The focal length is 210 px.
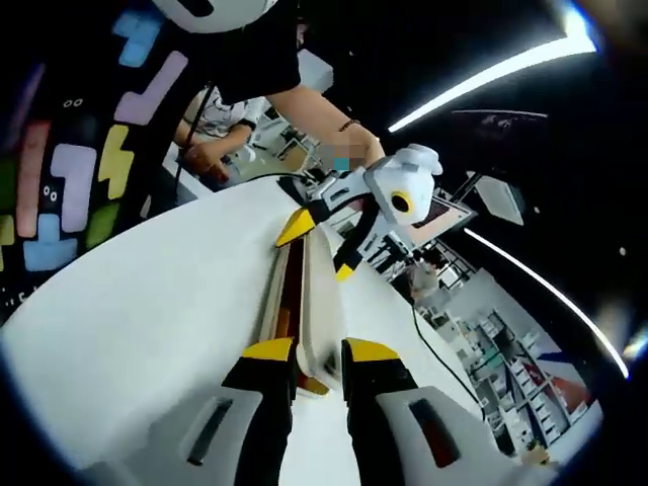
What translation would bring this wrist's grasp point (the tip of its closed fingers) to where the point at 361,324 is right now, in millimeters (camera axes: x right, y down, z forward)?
(49, 68, 172)

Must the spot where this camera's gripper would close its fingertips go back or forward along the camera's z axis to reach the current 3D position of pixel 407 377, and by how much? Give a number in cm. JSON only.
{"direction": "back", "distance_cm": 6.1}

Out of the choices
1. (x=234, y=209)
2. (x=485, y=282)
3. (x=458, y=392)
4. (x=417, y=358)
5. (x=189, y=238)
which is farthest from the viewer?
(x=485, y=282)

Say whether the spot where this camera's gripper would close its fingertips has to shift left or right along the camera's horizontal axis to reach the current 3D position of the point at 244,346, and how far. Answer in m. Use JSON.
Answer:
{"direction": "left", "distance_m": 0.064}

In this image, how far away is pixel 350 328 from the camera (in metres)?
0.264

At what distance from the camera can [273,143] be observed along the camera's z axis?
4.048 m

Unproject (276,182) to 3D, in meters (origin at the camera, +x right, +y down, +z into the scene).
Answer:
(-0.111, -0.148, 0.508)

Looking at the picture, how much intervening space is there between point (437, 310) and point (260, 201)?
3724 millimetres

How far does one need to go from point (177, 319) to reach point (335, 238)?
18.87 inches

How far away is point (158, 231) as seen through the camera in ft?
0.425

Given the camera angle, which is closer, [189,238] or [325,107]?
[189,238]

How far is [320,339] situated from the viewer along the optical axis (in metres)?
0.115

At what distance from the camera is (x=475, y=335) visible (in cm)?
375.3

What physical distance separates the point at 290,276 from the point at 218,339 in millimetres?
101

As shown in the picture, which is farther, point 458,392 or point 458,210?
point 458,210

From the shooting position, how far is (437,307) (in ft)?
10.482

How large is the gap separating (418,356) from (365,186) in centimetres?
38.1

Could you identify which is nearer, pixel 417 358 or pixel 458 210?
pixel 417 358

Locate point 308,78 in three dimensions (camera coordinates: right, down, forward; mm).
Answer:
(-274, -3353, 3427)

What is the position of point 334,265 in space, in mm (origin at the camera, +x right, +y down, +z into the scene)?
(15, 28, 255)

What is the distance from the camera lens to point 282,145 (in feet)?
13.809

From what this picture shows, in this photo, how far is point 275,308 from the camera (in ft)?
0.543

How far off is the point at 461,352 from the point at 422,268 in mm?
1846

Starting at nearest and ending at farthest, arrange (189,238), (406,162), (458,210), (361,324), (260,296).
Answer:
(189,238) < (260,296) < (406,162) < (361,324) < (458,210)

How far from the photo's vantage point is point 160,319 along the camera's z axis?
91 mm

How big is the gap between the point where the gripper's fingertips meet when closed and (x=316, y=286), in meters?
0.048

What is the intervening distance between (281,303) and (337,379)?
0.286 ft
